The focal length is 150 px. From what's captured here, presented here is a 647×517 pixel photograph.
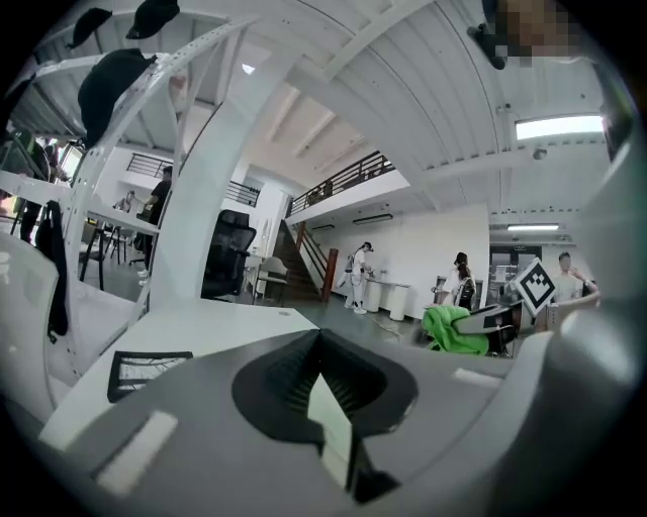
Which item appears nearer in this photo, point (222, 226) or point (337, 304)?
point (222, 226)

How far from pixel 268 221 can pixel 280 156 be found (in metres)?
4.60

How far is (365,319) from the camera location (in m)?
2.69

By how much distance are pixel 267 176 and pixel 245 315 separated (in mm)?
6685

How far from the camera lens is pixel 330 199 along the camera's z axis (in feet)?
13.64

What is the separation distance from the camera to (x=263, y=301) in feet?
8.32

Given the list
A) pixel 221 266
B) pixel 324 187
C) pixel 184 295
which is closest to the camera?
pixel 184 295

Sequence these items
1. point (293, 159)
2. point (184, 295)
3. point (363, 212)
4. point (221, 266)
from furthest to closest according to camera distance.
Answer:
point (293, 159), point (363, 212), point (221, 266), point (184, 295)

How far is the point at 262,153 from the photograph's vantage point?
543.5 cm

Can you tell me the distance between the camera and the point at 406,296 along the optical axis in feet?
9.35

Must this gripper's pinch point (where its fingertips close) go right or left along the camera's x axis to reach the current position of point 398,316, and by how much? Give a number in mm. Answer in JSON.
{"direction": "right", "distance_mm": 1608}

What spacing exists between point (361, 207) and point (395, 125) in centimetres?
244.6

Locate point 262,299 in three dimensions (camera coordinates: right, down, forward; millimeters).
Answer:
(-1040, 807, 2616)

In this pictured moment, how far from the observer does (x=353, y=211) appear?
4.23 metres

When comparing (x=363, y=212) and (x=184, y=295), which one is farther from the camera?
(x=363, y=212)

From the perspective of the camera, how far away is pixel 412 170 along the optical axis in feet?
6.46

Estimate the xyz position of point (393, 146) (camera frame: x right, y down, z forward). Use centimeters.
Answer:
(98.7, -144.5, 165.4)

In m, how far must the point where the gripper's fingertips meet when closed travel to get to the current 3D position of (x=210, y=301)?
0.72

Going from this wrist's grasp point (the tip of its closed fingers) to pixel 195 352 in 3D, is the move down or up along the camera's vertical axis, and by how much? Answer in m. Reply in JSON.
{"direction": "down", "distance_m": 0.162}

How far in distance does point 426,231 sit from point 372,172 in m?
1.84

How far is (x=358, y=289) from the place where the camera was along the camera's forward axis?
331.6 centimetres

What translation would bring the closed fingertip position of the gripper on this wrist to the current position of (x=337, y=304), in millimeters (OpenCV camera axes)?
(418, 1143, 3458)

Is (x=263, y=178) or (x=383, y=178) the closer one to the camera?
(x=383, y=178)

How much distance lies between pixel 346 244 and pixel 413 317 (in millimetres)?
2801

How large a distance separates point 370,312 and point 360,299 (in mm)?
389

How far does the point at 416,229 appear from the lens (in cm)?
317.8

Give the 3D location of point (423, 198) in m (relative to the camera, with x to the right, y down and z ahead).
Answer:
(2.197, -1.210, 2.758)
